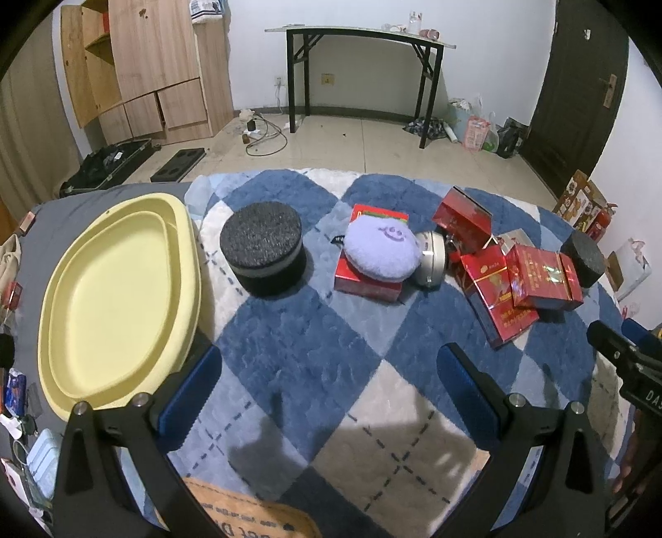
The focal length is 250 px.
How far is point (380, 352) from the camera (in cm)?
18.2
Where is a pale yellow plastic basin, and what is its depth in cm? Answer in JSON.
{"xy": [120, 311], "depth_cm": 20.2}
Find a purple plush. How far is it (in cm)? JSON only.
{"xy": [382, 247], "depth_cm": 17.5}
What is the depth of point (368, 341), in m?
0.19
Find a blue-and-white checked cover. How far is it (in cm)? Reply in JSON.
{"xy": [329, 415], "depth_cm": 15.8}
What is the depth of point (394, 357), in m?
0.18
